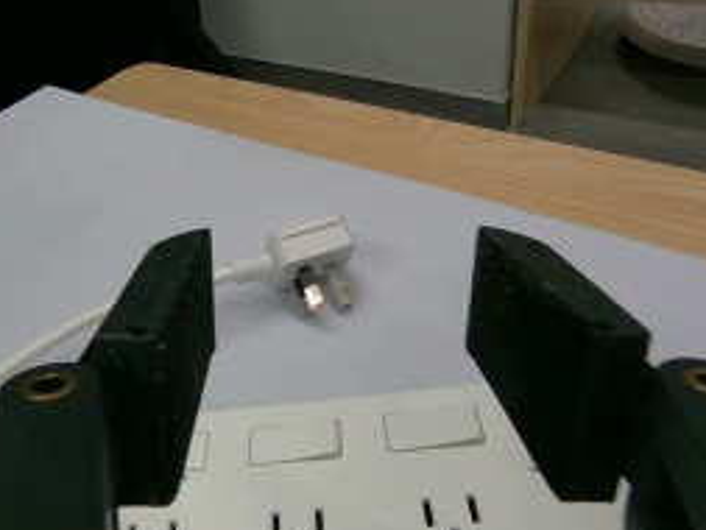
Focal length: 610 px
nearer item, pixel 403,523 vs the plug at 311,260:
pixel 403,523
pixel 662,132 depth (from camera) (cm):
139
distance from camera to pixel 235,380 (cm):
25
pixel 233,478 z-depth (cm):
19
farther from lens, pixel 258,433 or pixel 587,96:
pixel 587,96
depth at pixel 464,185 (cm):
36
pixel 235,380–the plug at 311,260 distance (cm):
6
